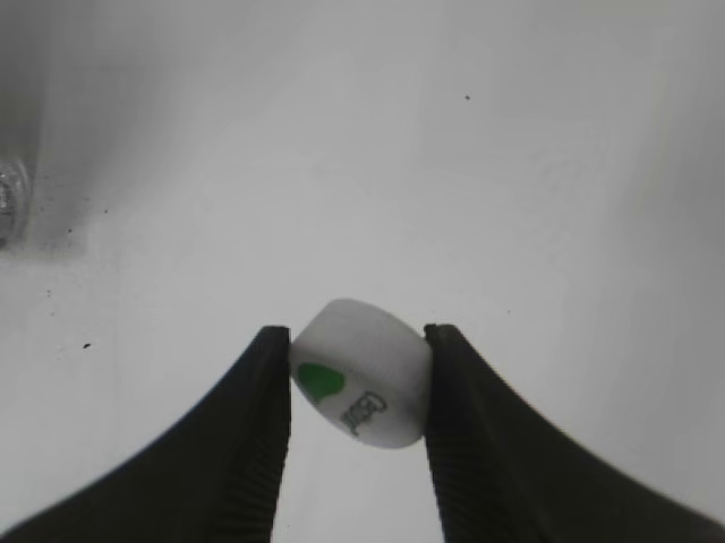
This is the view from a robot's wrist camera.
Query: What's the small round white plastic cap's width?
Result: The small round white plastic cap is roughly 3.0 centimetres across.
Query: Estimate the camera's range to the small round white plastic cap.
Result: From where the picture was taken, the small round white plastic cap is about 10.5 centimetres away.
